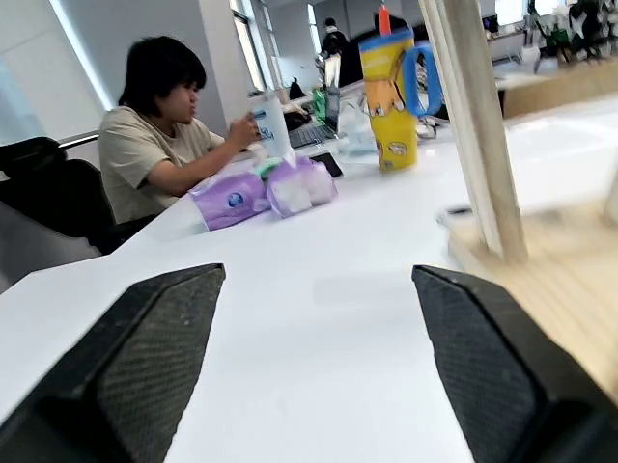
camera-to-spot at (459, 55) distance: 6.4 inches
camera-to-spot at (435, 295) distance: 3.3 inches
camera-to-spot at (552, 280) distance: 7.5 inches
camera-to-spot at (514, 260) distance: 8.3 inches
